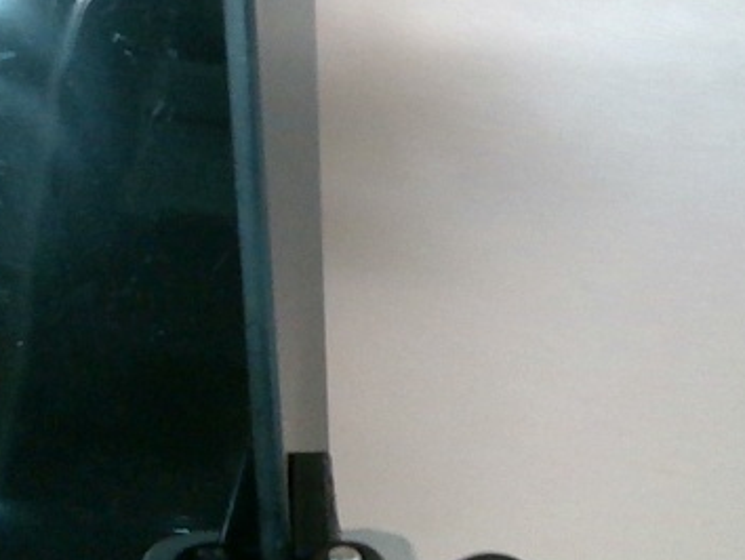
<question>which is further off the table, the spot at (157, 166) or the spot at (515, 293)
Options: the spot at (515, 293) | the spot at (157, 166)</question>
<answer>the spot at (157, 166)</answer>
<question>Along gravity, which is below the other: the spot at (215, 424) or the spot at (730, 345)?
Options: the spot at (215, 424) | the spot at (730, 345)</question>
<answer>the spot at (730, 345)</answer>
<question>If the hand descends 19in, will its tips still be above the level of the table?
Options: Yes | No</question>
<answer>No</answer>
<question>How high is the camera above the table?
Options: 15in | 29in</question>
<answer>15in</answer>
